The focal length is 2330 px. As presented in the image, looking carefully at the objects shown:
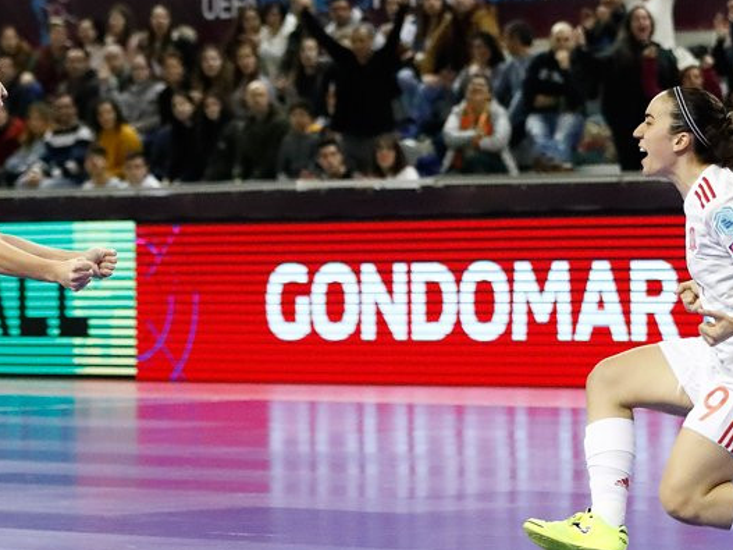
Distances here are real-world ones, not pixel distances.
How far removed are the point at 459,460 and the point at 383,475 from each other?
1025 millimetres

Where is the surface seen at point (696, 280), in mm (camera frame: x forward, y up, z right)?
(9009, -22, 1275)

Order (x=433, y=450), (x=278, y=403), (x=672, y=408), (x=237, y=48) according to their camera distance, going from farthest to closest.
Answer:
(x=237, y=48), (x=278, y=403), (x=433, y=450), (x=672, y=408)

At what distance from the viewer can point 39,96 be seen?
2510cm

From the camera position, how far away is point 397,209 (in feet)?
70.6

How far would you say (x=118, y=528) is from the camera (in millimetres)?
11259

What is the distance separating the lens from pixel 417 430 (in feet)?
55.4

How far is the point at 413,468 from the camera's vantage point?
46.3ft

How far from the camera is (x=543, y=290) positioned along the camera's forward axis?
21010 mm

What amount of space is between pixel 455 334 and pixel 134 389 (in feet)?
10.3

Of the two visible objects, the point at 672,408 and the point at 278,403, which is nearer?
the point at 672,408

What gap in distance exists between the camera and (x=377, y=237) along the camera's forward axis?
21.7 meters

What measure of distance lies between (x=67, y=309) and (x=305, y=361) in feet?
9.74

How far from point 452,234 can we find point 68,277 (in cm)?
1392

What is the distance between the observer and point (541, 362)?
21002mm

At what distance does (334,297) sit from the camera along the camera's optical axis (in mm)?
22029

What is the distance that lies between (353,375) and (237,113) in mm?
2920

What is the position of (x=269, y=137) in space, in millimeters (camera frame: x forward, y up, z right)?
(22483, 1329, -940)

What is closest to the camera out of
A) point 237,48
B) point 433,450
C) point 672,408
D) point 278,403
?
point 672,408

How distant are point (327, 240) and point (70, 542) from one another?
11.4 meters

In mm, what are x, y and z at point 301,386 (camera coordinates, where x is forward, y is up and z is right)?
(21891, -1047, -615)

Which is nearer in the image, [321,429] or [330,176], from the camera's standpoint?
[321,429]
